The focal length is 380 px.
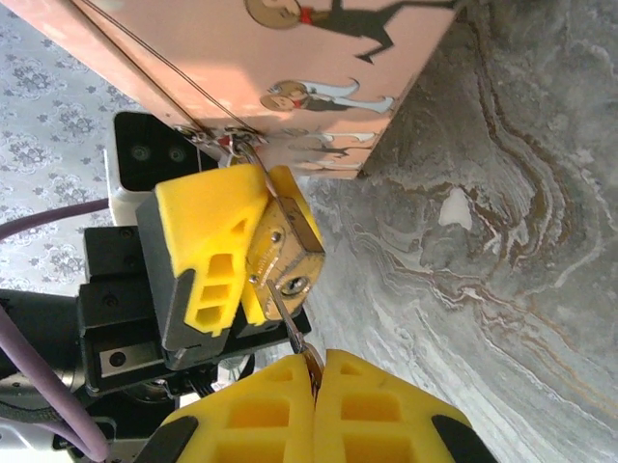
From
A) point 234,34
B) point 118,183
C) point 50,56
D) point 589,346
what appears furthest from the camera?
point 50,56

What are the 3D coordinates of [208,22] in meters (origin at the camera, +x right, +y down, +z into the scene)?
(-0.020, -0.041, 0.073)

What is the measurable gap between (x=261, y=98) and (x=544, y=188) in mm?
97

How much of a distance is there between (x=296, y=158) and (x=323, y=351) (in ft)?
0.57

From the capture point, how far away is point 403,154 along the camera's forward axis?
0.21 meters

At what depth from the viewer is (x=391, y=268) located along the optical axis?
21.2 centimetres

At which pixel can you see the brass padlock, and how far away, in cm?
[291, 249], 10.7 cm

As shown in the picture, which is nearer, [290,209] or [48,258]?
[290,209]

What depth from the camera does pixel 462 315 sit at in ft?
0.52

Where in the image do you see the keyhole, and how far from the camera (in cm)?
[294,285], 11.3 cm

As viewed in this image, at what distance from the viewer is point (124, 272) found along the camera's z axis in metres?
0.16

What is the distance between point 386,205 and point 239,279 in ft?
0.39

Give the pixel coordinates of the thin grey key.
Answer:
(287,314)

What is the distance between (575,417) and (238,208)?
0.12 m

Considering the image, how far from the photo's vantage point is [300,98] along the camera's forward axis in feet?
0.36

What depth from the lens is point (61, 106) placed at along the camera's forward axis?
0.60 metres

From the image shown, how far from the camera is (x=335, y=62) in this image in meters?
0.09

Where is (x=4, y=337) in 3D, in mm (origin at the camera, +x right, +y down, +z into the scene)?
(-109, 38, 133)

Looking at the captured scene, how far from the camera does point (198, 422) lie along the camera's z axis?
62mm
